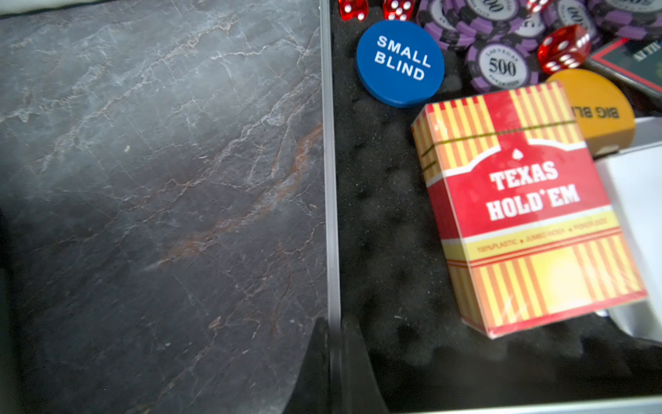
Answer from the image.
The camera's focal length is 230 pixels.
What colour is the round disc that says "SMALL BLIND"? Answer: Blue
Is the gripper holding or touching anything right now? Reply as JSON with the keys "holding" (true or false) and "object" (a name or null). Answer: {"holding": false, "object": null}
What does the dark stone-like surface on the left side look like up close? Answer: It has a marbled pattern of pale and rusty-brown veins running across dark grey.
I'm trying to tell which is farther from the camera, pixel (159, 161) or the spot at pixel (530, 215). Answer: Pixel (159, 161).
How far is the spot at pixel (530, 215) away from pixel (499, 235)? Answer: About 15 mm.
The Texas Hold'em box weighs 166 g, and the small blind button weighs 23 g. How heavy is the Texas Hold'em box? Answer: 166 g
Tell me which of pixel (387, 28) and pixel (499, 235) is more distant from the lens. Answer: Pixel (387, 28).
